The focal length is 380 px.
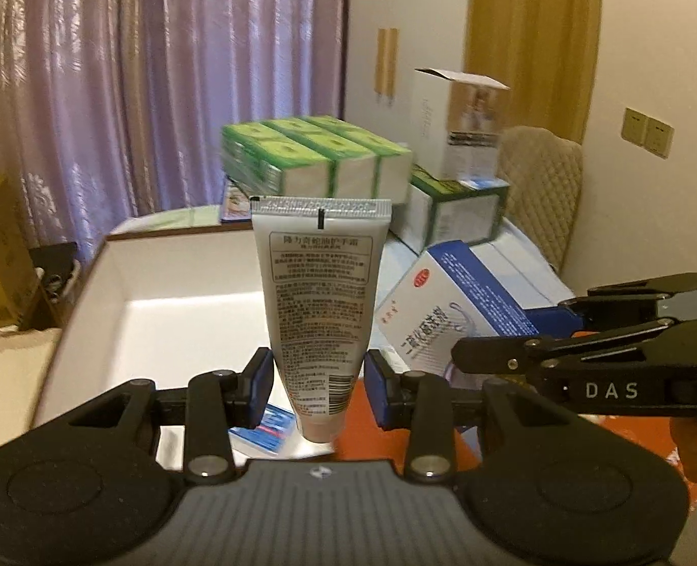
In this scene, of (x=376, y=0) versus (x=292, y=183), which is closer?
(x=292, y=183)

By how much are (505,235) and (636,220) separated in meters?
0.495

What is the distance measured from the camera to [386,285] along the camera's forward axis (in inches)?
23.29

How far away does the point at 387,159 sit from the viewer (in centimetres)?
56.8

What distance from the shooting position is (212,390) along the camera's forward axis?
0.092 metres

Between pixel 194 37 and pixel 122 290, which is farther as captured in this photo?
pixel 194 37

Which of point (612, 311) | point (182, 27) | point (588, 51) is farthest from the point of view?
point (182, 27)

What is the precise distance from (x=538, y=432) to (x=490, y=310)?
0.427ft

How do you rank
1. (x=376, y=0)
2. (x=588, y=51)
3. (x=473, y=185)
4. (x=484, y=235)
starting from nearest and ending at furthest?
(x=473, y=185), (x=484, y=235), (x=588, y=51), (x=376, y=0)

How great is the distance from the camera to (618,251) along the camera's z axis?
90.6 centimetres

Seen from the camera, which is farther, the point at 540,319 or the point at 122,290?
the point at 122,290

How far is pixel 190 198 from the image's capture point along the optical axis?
58.81 inches

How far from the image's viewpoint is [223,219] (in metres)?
0.547

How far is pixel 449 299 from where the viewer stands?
0.202m

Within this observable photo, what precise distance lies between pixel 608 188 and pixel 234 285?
3.424 feet

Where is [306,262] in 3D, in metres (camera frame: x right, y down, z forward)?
(-0.013, -0.006, 0.117)

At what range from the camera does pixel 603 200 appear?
92.7 centimetres

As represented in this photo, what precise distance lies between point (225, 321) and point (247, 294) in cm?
6.2

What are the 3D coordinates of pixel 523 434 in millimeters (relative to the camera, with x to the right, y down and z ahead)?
(37, 31, 68)

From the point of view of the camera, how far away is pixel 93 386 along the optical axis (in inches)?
13.75

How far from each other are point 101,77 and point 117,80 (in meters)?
0.083

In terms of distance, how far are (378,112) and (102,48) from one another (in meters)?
1.095

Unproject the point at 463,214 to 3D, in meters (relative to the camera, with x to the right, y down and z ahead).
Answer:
(0.206, -0.119, 0.646)
